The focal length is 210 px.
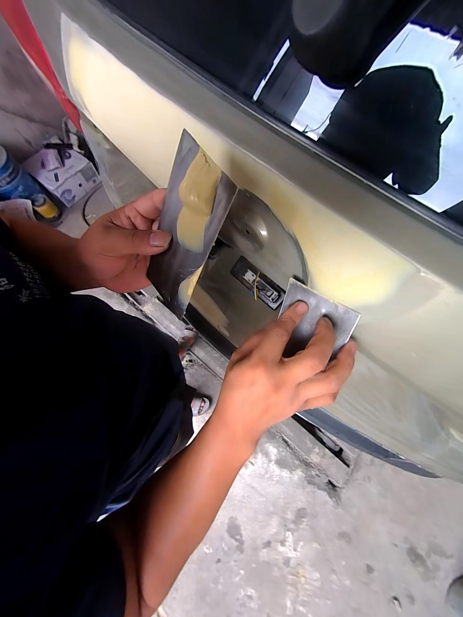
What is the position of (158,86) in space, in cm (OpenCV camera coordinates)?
(-7.1, -21.7, 20.8)

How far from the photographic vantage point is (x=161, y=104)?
21.2 centimetres

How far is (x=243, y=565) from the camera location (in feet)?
3.293

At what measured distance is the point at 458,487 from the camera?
1224 mm

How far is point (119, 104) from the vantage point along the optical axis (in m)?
0.255

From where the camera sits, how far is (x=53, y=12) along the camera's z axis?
0.265 metres

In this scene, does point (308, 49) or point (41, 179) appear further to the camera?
point (41, 179)

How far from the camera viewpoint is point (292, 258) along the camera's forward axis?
228 millimetres

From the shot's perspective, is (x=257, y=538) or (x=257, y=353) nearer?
(x=257, y=353)

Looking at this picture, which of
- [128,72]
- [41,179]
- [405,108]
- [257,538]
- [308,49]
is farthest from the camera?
[41,179]

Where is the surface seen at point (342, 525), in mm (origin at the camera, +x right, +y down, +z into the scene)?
(560, 1098, 1077)

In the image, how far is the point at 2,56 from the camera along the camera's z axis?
1.092 meters

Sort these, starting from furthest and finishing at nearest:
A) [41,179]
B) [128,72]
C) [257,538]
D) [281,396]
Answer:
[41,179]
[257,538]
[128,72]
[281,396]

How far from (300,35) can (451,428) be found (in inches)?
15.29

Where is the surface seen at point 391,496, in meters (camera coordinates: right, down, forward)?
(0.847, 0.999, 1.128)

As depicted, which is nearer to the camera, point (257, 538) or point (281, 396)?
point (281, 396)

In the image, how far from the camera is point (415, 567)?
1034mm

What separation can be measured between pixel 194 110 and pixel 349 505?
64.96 inches

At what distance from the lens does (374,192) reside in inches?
6.49

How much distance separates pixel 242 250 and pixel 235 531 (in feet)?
4.568

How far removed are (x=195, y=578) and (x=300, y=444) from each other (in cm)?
76.5

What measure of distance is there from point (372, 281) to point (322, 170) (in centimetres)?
10.0

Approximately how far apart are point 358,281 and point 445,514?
182.6 centimetres
